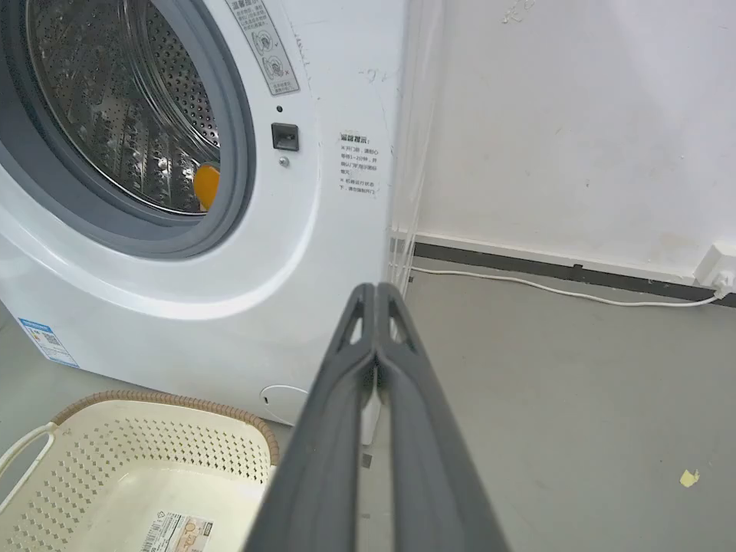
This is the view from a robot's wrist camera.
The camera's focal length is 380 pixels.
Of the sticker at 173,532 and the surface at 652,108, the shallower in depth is the sticker at 173,532.
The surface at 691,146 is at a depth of 696 mm.
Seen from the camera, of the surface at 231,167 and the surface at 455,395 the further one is the surface at 455,395.
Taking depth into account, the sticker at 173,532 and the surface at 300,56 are 590 mm apart.
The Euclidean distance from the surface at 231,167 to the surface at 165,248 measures 159 mm.
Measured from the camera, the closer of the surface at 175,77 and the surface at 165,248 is the surface at 165,248.
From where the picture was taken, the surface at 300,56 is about 270 mm away.
